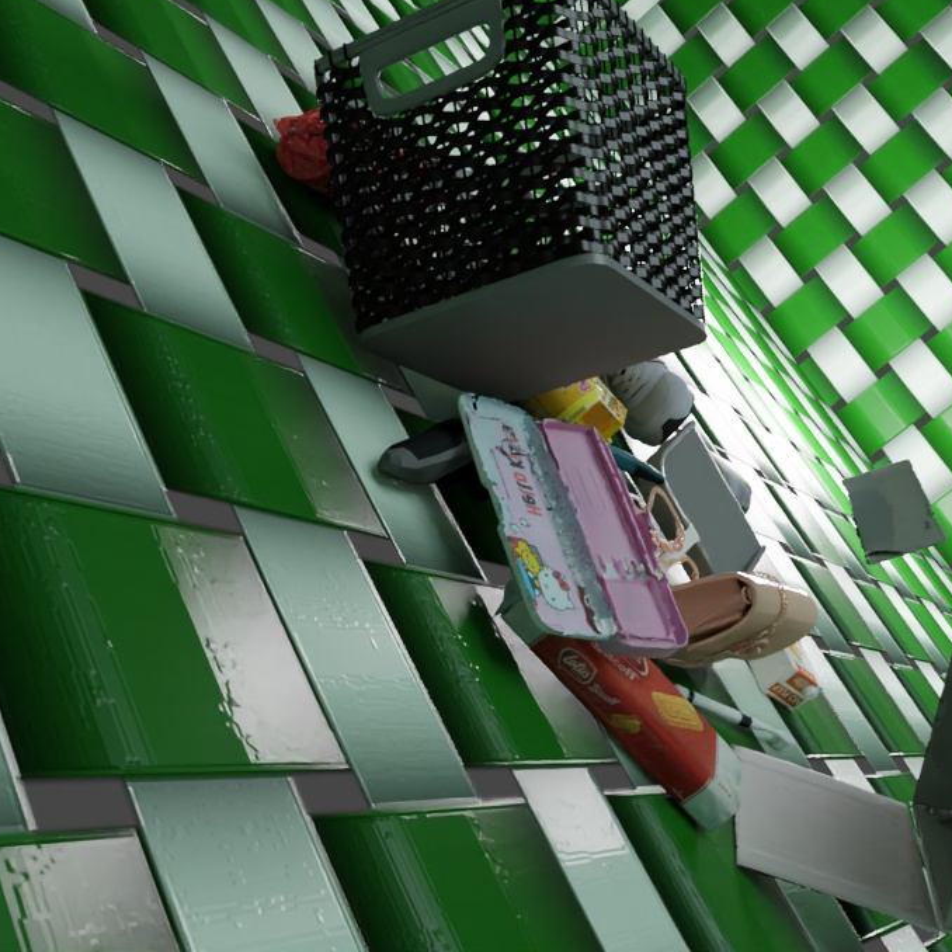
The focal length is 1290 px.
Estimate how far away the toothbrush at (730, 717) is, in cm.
110.1
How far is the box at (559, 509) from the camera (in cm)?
91.2
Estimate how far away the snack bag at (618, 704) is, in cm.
91.6
